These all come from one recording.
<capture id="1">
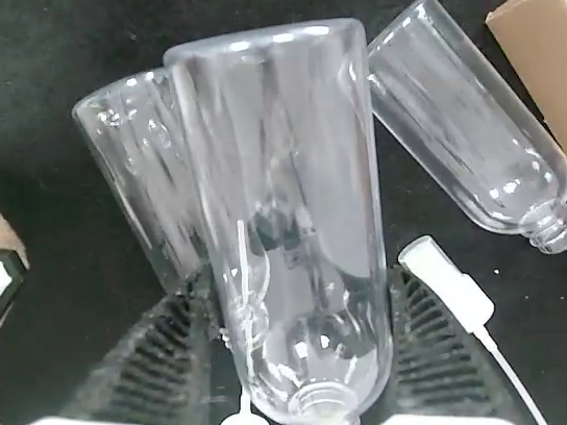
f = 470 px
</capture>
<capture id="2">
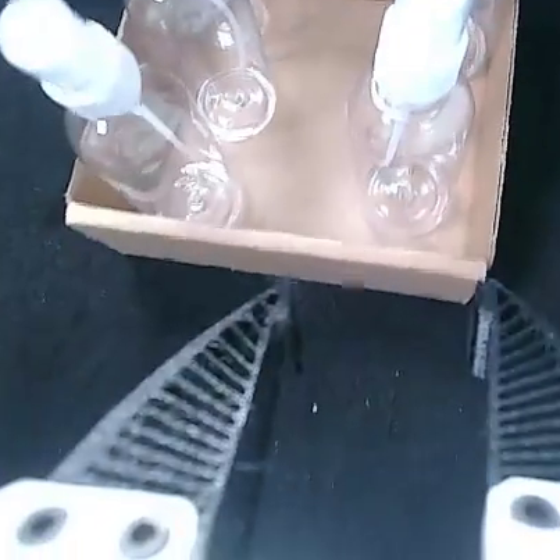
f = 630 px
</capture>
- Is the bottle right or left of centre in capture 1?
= right
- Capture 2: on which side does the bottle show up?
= left
